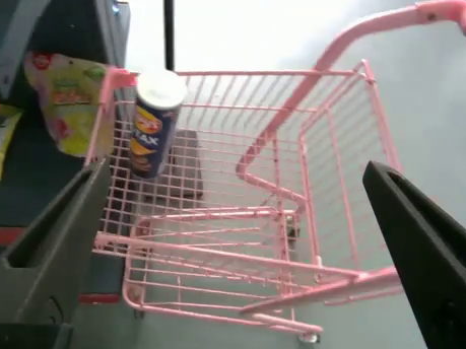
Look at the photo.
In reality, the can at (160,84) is 6 centimeters wide.
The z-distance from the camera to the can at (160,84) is 45 centimeters.
